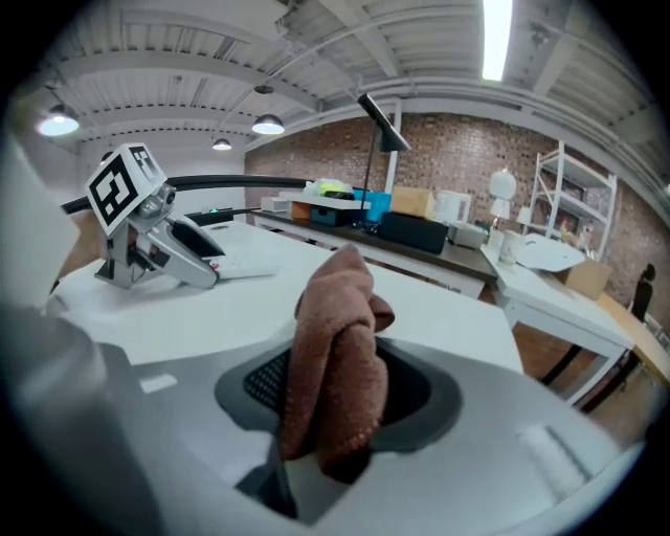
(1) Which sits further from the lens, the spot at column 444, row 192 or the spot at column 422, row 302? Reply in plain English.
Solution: As for the spot at column 422, row 302 and the spot at column 444, row 192, the farther away is the spot at column 444, row 192.
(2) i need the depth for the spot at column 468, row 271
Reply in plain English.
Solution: The range from the camera to the spot at column 468, row 271 is 13.3 inches.
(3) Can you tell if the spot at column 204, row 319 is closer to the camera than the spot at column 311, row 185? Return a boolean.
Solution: true
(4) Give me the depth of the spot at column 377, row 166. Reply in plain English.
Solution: The z-distance from the camera to the spot at column 377, row 166 is 94.4 inches.
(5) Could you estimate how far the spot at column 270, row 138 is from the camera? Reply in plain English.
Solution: The depth of the spot at column 270, row 138 is 145.4 inches.
